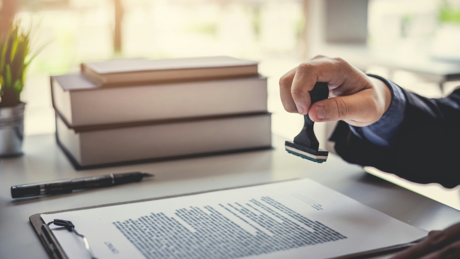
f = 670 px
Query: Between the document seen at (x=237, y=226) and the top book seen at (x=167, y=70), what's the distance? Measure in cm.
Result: About 24.1 cm.
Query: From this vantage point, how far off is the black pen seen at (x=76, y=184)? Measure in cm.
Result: About 63.5 cm.
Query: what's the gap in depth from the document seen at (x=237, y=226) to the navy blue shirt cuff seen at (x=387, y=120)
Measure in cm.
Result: About 13.8 cm.
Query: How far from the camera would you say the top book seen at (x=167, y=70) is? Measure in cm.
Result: About 72.0 cm.
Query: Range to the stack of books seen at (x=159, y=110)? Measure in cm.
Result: About 72.4 cm.
